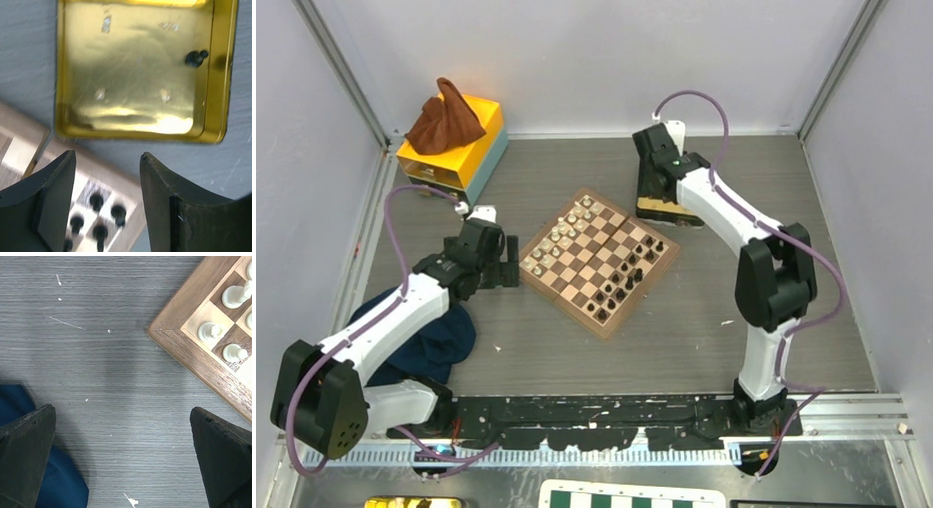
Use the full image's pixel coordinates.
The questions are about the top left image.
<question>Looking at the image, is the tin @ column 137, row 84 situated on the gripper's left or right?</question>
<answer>Right.</answer>
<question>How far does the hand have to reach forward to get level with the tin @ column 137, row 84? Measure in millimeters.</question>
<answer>128mm or so.</answer>
